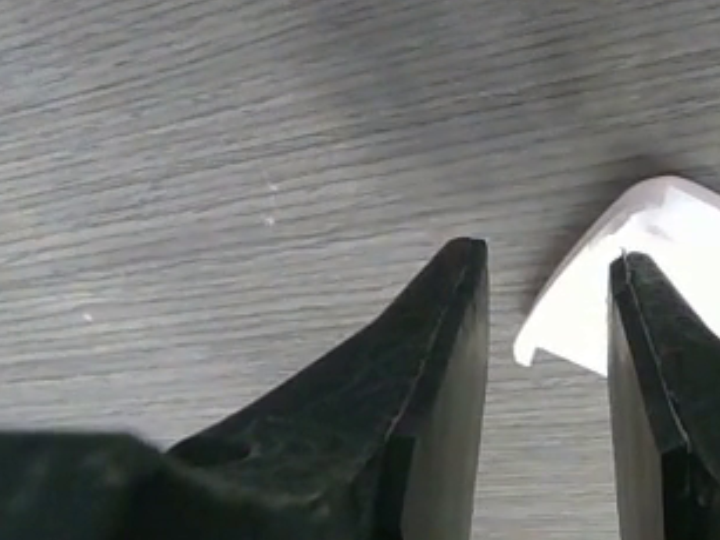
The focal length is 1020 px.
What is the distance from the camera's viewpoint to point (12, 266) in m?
0.223

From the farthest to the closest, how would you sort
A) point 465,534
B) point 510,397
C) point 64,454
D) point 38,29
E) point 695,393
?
point 510,397 → point 38,29 → point 465,534 → point 695,393 → point 64,454

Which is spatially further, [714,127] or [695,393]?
[714,127]

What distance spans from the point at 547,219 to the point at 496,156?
15 mm

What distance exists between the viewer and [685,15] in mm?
120

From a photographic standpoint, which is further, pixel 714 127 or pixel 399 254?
pixel 399 254

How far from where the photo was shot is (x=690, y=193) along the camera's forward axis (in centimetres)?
14.0

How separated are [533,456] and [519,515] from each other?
0.092 feet

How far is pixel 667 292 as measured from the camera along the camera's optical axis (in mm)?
117

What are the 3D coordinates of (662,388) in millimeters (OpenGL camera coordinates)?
(27, -11, -90)

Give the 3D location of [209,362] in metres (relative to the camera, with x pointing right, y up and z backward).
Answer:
(-0.030, -0.019, -0.229)

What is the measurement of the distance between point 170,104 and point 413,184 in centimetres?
4.1

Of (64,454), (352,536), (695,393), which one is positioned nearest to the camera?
(64,454)

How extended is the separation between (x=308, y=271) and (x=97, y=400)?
3.62 inches

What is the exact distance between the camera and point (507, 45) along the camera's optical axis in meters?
0.134

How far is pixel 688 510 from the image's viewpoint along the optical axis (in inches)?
2.52

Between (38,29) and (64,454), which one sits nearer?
(64,454)

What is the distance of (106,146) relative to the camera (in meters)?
0.182

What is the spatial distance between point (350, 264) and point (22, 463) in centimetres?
14.7

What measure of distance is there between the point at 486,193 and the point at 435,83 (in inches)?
0.89

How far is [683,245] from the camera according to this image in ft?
0.485

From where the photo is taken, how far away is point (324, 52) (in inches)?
5.80

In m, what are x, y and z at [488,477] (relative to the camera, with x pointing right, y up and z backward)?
(0.029, -0.046, -0.230)
